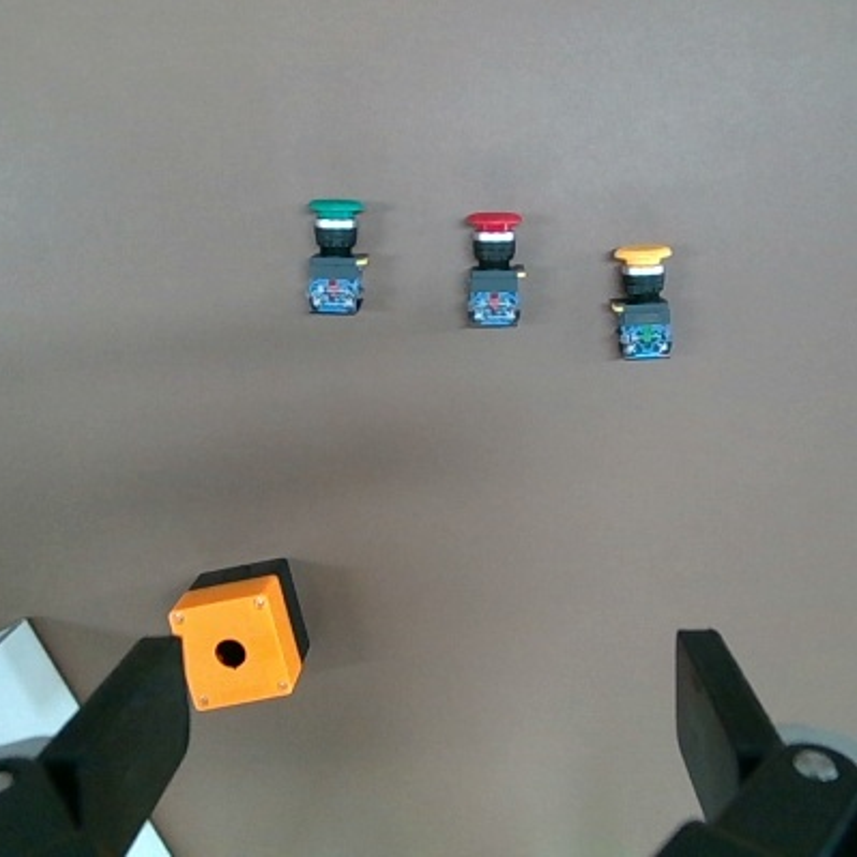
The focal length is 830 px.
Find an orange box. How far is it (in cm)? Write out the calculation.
Location: (239, 621)
Edge pixels: (224, 570), (257, 701)
Apparent size = √((257 - 224)² + (701 - 570)²) = 135 px
True size ≈ 9.8 cm
Depth = focal length · true size / apparent size = 830 · 9.8 / 135 = 60.3 cm
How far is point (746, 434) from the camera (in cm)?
61.5
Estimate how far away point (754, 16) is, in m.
0.563
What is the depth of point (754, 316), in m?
0.599
